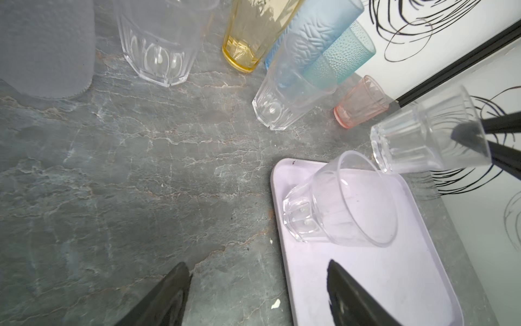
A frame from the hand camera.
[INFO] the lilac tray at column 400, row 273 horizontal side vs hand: Right.
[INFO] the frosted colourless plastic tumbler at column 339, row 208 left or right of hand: Right.
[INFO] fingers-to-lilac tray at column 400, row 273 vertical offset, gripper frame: Down 7.7 inches.
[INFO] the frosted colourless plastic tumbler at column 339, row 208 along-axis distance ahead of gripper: 2.0 inches.
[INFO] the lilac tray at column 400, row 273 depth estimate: 11.8 inches.
